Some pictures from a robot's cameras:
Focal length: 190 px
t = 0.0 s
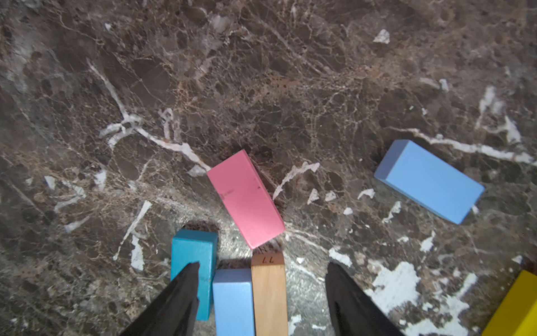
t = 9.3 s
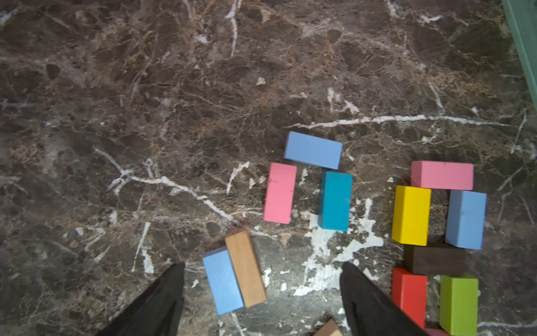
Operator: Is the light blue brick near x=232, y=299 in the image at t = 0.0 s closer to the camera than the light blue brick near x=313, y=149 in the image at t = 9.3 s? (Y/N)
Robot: Y.
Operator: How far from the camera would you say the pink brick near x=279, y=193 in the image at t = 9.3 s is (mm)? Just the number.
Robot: 205
